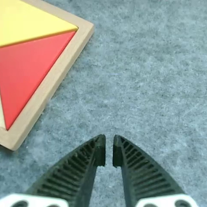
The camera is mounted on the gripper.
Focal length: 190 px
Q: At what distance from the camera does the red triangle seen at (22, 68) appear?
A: 15.8 centimetres, roughly.
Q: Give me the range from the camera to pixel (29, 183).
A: That's 14.2 centimetres.
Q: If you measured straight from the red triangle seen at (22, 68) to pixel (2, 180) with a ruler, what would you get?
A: About 8.3 centimetres.
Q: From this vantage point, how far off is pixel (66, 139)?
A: I'd estimate 15.1 centimetres.
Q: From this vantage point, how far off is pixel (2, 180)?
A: It's about 14.3 centimetres away.
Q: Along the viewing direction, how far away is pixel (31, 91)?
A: About 15.2 centimetres from the camera.
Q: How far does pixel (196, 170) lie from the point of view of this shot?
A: It's roughly 14.2 centimetres from the lens.
